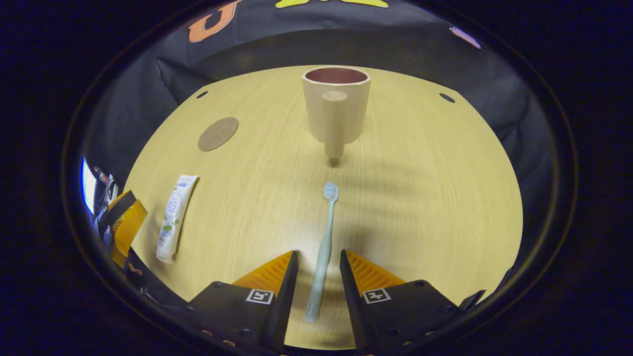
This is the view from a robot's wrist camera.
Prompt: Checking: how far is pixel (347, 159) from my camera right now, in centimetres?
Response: That's 19.0 centimetres.

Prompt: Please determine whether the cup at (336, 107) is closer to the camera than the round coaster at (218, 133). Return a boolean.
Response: true

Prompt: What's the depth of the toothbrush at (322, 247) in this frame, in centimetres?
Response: Depth: 13.8 centimetres.

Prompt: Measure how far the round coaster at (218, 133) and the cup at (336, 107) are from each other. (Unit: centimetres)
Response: I get 24.4 centimetres.

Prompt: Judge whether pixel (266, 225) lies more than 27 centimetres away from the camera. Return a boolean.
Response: false

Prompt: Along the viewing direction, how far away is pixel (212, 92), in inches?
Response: Maybe 15.0 inches.

